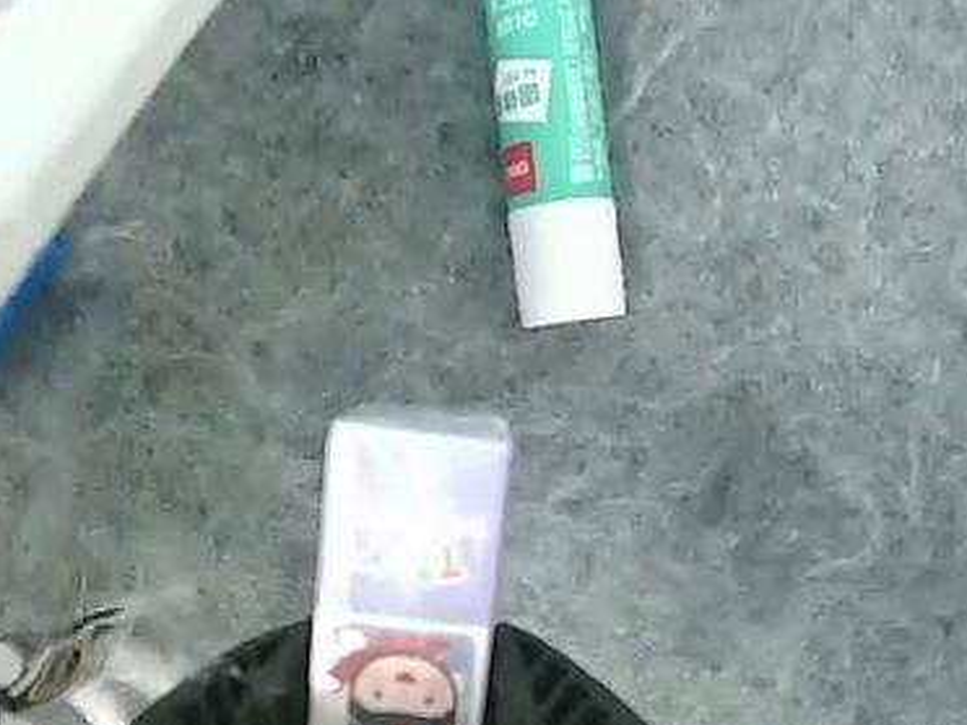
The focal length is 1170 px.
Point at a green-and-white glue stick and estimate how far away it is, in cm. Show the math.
Position in the image: (544, 94)
Edge pixels: (493, 96), (599, 83)
Size in pixels = sqrt((599 - 493)^2 + (96 - 83)^2) = 107 px
Actual size ≈ 2.0 cm
Distance = focal length * actual size / size in pixels = 1170 * 2.0 / 107 = 21.9 cm
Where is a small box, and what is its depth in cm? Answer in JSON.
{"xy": [412, 606], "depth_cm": 11.7}
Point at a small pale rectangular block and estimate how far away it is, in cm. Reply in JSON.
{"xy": [417, 500], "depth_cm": 11.5}
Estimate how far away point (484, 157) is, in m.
0.227
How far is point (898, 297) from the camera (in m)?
0.235
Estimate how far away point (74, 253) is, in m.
0.224
